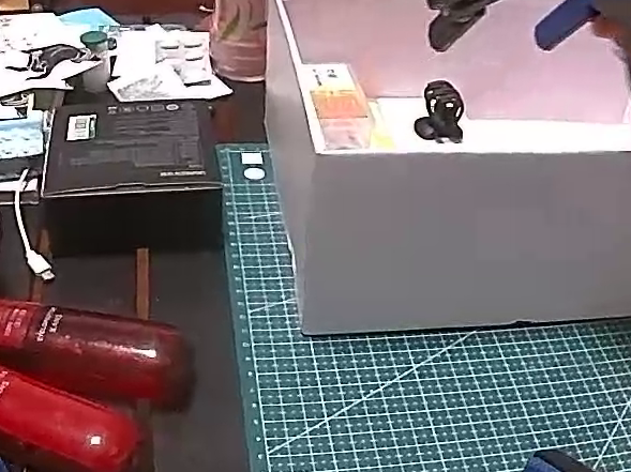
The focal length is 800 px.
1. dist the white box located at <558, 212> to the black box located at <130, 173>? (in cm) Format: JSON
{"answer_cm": 23.3}
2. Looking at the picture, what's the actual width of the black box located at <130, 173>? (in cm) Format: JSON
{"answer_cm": 10.1}
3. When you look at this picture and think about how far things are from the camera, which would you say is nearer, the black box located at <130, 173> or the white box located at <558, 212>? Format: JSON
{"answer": "white box"}
